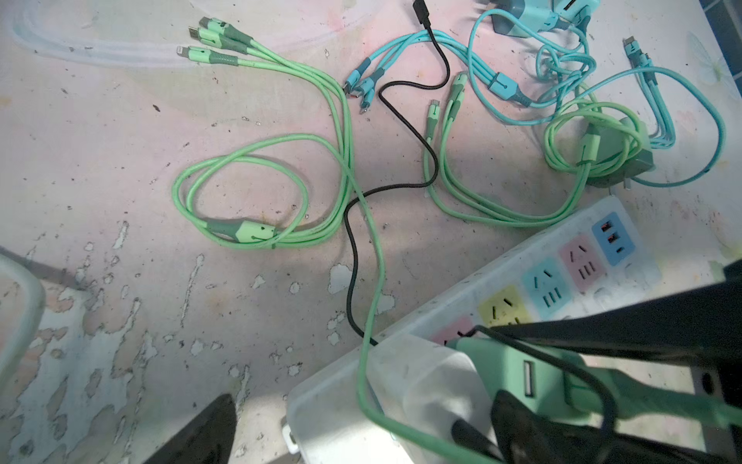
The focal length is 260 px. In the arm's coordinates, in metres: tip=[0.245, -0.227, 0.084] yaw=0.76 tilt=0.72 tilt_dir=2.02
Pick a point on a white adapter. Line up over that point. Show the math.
White adapter: pixel (421, 386)
Where the gripper would land: (334, 374)
Error right in the picture ~ 0.021 m
Error up in the picture ~ 0.006 m (measured in the arm's xy plane; from this camera angle, the point appears below the landing spot)
Picture right, in the arm's axes = (cos(yaw), sin(yaw)) = (cos(0.76), sin(0.76)) = (0.725, 0.689)
Picture up, in the arm's axes = (-sin(yaw), cos(yaw)) = (-0.689, 0.725)
Move = error right * picture right + error up * picture up = 0.021 * (0.725, 0.689) + 0.006 * (-0.689, 0.725) = (0.011, 0.019) m
Target = tip + move = (0.245, -0.227) + (0.011, 0.019) = (0.256, -0.208) m
Length of the move = sqrt(0.011**2 + 0.019**2) = 0.022 m
Lined up before the move (within 0.02 m)? 0.022 >= 0.02, so no
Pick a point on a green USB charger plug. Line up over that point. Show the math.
Green USB charger plug: pixel (518, 373)
Where the gripper would land: (334, 374)
Error right in the picture ~ 0.054 m
Error up in the picture ~ 0.011 m
Picture right, in the arm's axes = (cos(yaw), sin(yaw)) = (cos(0.76), sin(0.76)) = (0.725, 0.689)
Picture up, in the arm's axes = (-sin(yaw), cos(yaw)) = (-0.689, 0.725)
Move = error right * picture right + error up * picture up = 0.054 * (0.725, 0.689) + 0.011 * (-0.689, 0.725) = (0.032, 0.045) m
Target = tip + move = (0.245, -0.227) + (0.032, 0.045) = (0.277, -0.182) m
Length of the move = sqrt(0.032**2 + 0.045**2) = 0.055 m
Lined up before the move (within 0.02 m)? 0.055 >= 0.02, so no
